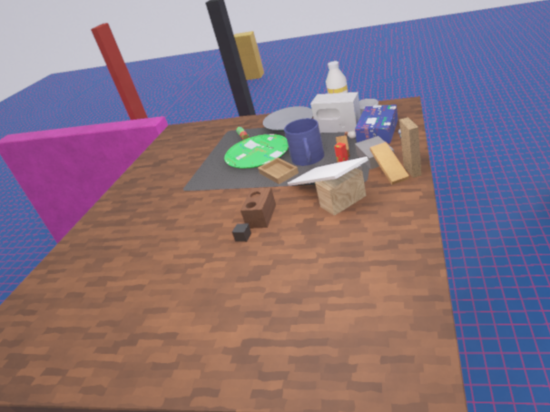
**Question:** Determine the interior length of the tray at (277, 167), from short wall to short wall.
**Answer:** around 7.9 cm

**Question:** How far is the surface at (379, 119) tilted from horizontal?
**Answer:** around 0 deg

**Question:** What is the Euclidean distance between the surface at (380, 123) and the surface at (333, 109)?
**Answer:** around 15.8 cm

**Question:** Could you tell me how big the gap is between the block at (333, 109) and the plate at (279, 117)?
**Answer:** around 2.9 cm

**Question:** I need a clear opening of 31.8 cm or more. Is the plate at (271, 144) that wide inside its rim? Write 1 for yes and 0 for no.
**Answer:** 0

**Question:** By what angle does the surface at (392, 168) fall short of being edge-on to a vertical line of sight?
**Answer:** around 70 deg

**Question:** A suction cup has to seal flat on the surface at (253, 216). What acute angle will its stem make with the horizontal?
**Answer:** around 0 deg

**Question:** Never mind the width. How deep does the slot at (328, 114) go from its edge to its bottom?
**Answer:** around 1.2 cm

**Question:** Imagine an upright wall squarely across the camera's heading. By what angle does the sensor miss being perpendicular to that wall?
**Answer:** around 56 deg

